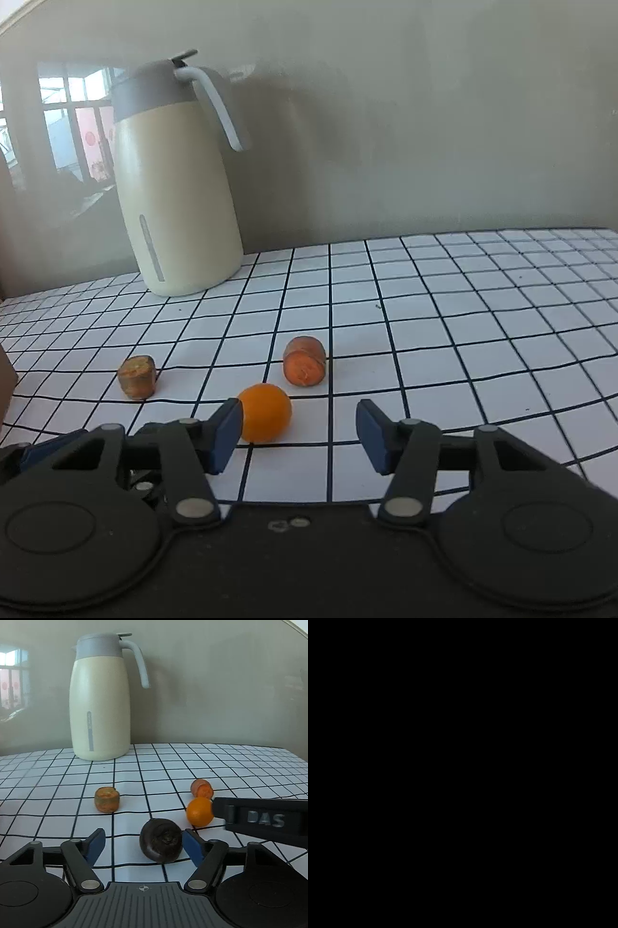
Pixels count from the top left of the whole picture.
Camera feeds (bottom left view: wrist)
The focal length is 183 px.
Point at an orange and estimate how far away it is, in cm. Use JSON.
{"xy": [200, 811], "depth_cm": 19.2}
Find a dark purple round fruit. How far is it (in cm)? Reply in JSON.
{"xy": [160, 844], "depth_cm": 14.8}
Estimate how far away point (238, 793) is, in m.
0.27
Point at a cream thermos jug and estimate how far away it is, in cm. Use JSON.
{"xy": [100, 700], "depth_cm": 30.6}
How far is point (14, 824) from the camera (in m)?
0.19
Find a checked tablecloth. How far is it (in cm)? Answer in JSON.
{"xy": [253, 771], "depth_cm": 34.3}
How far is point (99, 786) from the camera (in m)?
0.28
